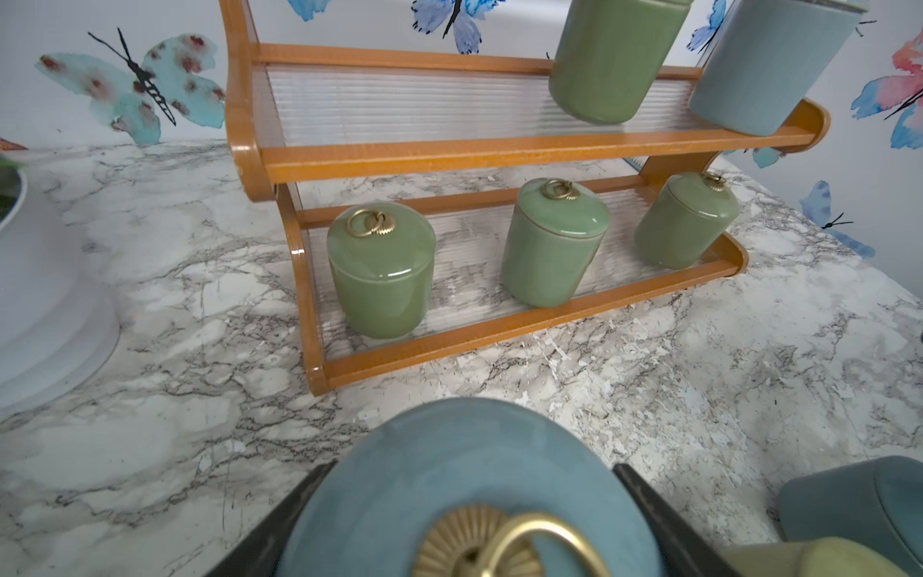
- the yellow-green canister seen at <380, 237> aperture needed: 67 mm.
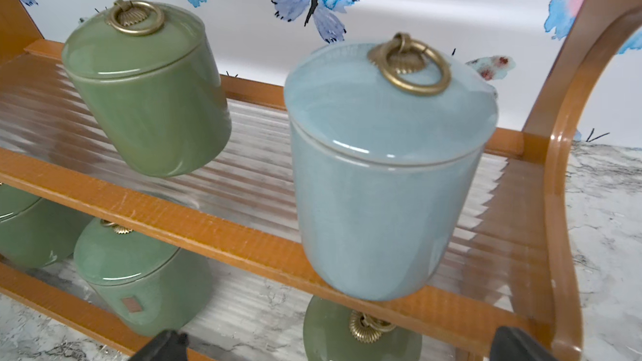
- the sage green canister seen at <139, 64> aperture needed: 71 mm.
